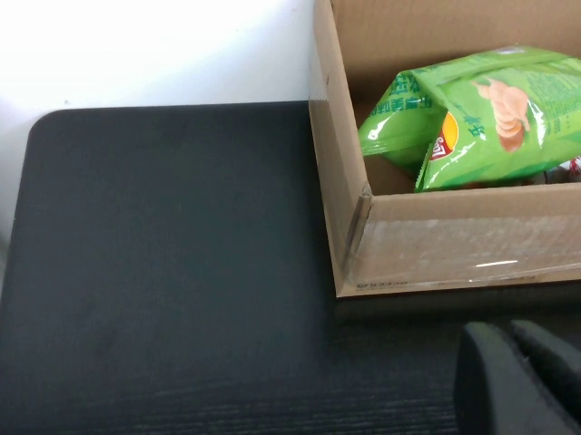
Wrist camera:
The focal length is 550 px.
- Check whether the spot at (403, 277) lies at a greater depth than the spot at (402, 208).
= yes
- Which is closer to where the photo was taken from, the spot at (516, 210) or the spot at (103, 67)?
= spot at (516, 210)
- Which is more close to camera, the spot at (155, 352) or the green chips bag at (480, 110)?
= green chips bag at (480, 110)
- The spot at (416, 244) — depth in centimetres?
= 35.8
- Not the pixel distance, the real one: how far is the green chips bag at (480, 110) from the spot at (403, 277) in centimetres?
= 13.1
- Where along the depth axis is the spot at (369, 56), counting from the camera in centimetres?
= 49.5
